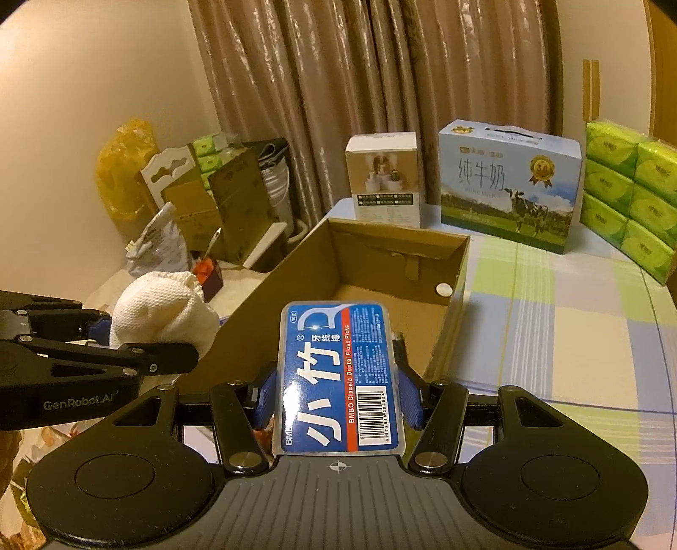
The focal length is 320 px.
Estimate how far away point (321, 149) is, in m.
1.535
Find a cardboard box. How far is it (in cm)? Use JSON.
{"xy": [508, 182], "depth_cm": 49.1}
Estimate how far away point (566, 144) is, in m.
0.421
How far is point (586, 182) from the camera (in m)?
0.499
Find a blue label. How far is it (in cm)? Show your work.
Location: (337, 377)
Endpoints: (282, 378), (392, 378)
Size in the image = 392 - 282 = 110 px
Real size ≈ 4.4 cm
Distance from the camera = focal length · real size / size in the image = 320 · 4.4 / 110 = 12.8 cm
